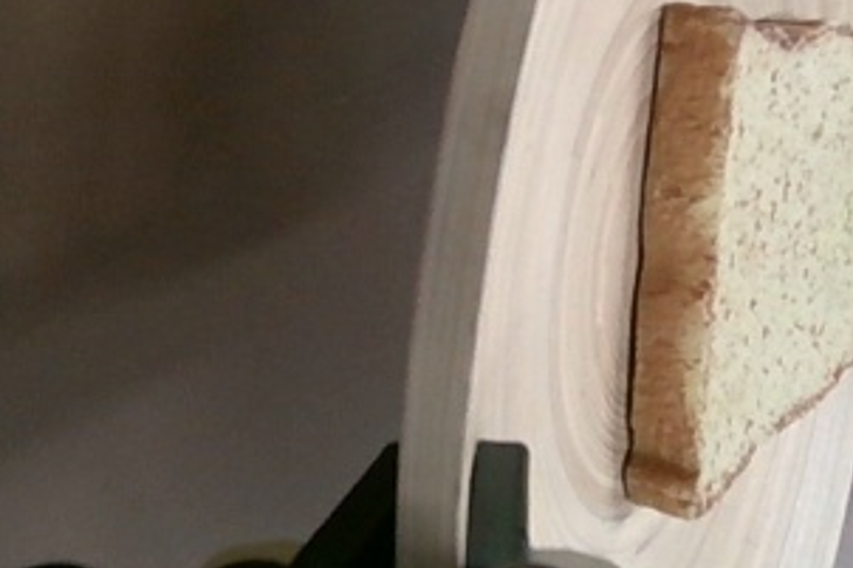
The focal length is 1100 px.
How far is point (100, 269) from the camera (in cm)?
22.2
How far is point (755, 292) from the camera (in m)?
0.252
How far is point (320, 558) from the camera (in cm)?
12.6
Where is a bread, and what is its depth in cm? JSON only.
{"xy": [772, 156], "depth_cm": 24.8}
